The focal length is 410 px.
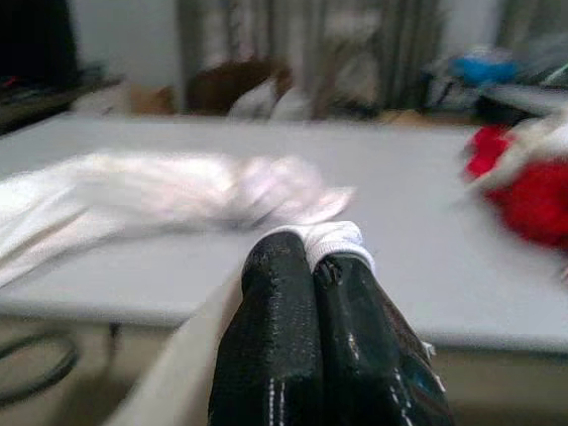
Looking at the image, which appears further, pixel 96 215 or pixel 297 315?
pixel 96 215

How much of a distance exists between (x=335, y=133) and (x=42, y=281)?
2.291ft

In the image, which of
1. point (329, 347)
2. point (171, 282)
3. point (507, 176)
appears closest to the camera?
point (329, 347)

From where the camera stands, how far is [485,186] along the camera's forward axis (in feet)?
1.767

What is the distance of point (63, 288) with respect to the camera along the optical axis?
13.07 inches

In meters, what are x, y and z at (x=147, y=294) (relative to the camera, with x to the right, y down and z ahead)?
(-0.114, 0.068, 0.337)

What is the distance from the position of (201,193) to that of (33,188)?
0.169 meters

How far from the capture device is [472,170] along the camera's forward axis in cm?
61.3

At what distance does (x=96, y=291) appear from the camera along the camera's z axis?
33.3 centimetres

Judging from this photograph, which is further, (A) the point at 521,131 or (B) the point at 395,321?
(A) the point at 521,131

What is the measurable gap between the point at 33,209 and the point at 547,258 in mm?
518

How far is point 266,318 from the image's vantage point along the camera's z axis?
6.1cm

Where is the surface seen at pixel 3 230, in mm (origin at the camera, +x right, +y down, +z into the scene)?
(-251, 16, 357)

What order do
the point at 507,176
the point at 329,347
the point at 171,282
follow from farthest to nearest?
the point at 507,176 > the point at 171,282 > the point at 329,347

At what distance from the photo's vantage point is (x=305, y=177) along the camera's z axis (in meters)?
0.478

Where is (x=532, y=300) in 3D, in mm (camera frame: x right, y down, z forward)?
(219, 77, 363)

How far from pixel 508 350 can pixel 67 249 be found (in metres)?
0.393

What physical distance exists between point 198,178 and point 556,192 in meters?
0.383

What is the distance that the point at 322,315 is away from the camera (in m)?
0.066

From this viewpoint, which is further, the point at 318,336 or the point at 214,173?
the point at 214,173

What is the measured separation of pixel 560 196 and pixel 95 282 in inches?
18.45

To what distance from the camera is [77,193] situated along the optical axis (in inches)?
16.36

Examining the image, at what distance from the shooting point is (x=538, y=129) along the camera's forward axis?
0.532 m
